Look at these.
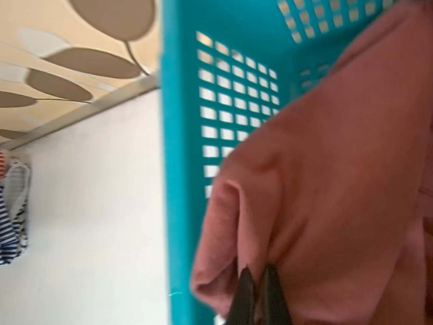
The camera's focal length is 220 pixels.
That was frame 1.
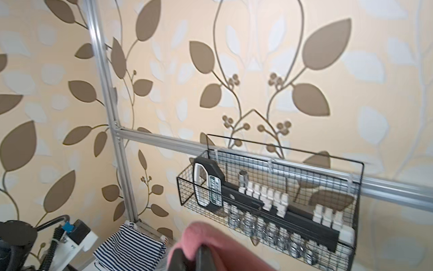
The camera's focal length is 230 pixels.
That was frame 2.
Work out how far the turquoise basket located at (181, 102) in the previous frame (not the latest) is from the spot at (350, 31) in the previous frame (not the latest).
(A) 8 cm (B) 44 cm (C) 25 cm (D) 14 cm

D

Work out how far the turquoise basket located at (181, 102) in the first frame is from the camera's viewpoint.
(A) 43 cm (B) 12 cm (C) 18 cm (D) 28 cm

B

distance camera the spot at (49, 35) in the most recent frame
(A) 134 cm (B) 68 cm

B

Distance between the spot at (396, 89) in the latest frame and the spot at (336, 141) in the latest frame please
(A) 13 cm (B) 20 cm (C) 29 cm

A

